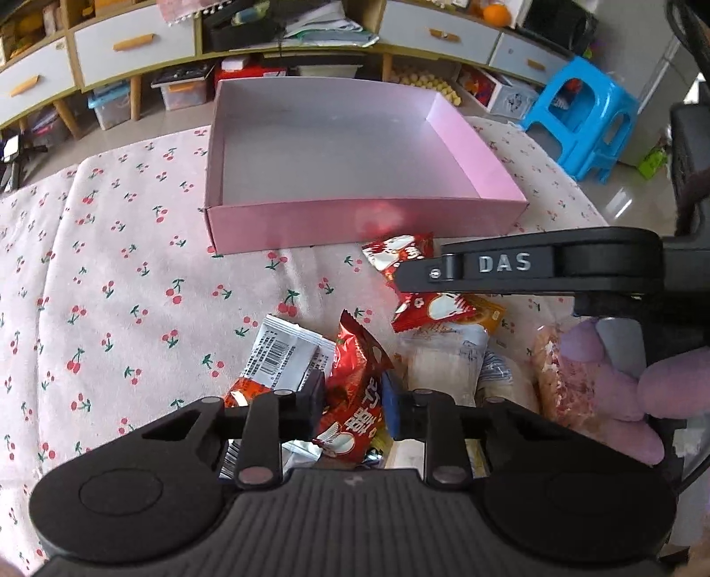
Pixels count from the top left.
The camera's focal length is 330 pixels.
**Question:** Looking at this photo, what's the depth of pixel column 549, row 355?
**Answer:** Approx. 7.7 inches.

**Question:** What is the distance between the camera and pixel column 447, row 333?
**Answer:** Approx. 7.7 inches.

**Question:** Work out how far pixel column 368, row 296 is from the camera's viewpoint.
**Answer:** Approx. 8.6 inches.

